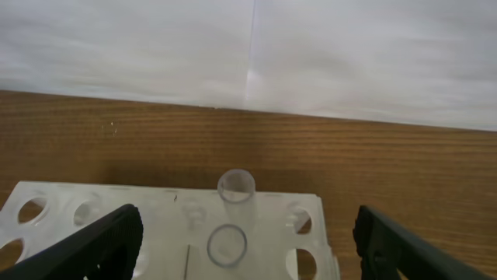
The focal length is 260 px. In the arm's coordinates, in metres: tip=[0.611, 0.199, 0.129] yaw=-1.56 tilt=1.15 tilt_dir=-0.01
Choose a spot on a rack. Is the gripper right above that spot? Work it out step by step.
Rack: pixel (46, 204)
Where the gripper would land: (242, 253)
Error right in the image ~ -0.114 m
Error up in the image ~ 0.022 m
Image right, in the arm's axes = (cos(yaw), sin(yaw)) = (cos(-1.56), sin(-1.56)) = (0.011, -1.000)
Image up, in the arm's axes = (-sin(yaw), cos(yaw)) = (1.000, 0.011)
Move = error right * image right + error up * image up = -0.114 * (0.011, -1.000) + 0.022 * (1.000, 0.011) = (0.021, 0.114) m
New position = tip + move = (0.611, 0.199) + (0.021, 0.114) = (0.632, 0.313) m
Distance to move = sqrt(0.021**2 + 0.114**2) = 0.116 m
Lined up (within 0.02 m)? 0.116 >= 0.02, so no
